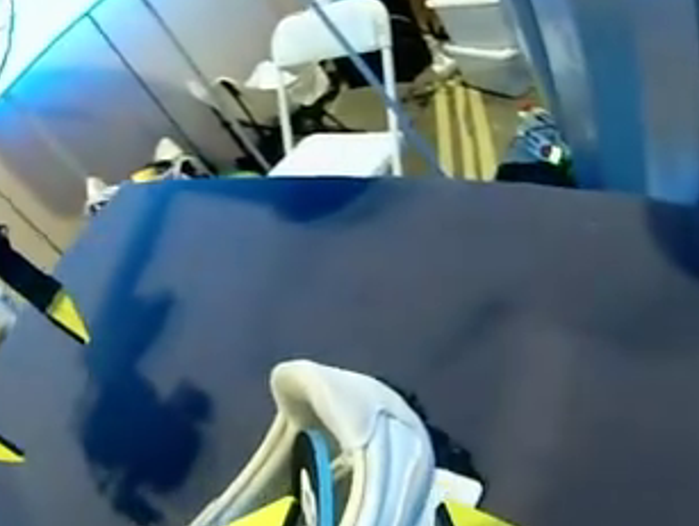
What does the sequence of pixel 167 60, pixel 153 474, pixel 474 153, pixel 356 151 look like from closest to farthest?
pixel 153 474 → pixel 356 151 → pixel 474 153 → pixel 167 60

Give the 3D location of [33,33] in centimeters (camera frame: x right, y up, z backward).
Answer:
(-114.5, 87.1, -132.7)

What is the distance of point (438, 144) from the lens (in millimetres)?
1911

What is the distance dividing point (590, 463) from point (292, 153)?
1314 millimetres

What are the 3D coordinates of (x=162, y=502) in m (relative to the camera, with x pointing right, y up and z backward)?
(-0.154, -0.188, -0.332)

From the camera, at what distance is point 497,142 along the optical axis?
174.4cm

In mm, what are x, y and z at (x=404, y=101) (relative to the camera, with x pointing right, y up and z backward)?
(265, 815, -2311)

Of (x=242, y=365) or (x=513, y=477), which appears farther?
(x=242, y=365)

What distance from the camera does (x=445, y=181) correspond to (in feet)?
1.42

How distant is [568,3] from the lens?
47.1 cm

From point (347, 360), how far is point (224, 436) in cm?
11.6

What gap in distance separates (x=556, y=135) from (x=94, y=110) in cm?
184.0

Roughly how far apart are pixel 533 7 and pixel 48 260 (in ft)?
7.32

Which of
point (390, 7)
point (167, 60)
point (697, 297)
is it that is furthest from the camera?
point (390, 7)

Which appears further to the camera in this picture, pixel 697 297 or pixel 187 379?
pixel 187 379

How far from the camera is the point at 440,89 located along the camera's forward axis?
2.24m

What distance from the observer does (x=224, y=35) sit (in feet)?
7.10

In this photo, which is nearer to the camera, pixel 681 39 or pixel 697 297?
pixel 697 297

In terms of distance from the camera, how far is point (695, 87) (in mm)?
486

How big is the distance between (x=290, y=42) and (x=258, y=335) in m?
1.10

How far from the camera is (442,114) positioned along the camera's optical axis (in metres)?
2.06

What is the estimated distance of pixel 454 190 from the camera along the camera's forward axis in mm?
418

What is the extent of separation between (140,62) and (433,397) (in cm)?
214.1
